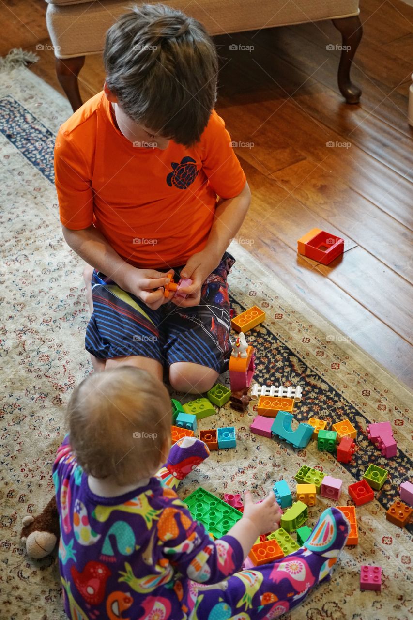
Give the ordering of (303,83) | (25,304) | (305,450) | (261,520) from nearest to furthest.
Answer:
(261,520), (305,450), (25,304), (303,83)

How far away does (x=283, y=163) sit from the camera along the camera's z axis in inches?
71.9

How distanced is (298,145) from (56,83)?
2.90ft

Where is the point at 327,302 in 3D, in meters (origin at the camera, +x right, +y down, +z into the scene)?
(0.27, -0.02, 1.45)

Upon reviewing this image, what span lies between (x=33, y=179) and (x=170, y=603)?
1318mm

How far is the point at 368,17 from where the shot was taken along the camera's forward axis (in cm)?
233

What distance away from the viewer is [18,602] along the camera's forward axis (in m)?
1.02

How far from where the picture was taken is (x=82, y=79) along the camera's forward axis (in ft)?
7.20

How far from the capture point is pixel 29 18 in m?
2.55

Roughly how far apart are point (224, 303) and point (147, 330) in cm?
18

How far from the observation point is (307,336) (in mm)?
1376

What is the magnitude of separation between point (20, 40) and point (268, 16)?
108cm

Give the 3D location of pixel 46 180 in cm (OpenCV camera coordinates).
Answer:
(-45, -37, 182)

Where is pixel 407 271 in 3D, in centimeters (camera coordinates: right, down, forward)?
(48, -9, 151)

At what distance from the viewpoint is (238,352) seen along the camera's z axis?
1.23 metres

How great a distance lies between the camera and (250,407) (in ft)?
4.15

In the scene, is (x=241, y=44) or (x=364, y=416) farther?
(x=241, y=44)

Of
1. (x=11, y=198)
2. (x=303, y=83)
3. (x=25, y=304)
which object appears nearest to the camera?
(x=25, y=304)

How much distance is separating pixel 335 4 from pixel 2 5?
1.50 m

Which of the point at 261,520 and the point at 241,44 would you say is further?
the point at 241,44

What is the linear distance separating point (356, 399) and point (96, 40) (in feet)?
4.02

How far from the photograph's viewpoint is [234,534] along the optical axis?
91 cm

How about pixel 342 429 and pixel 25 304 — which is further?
pixel 25 304
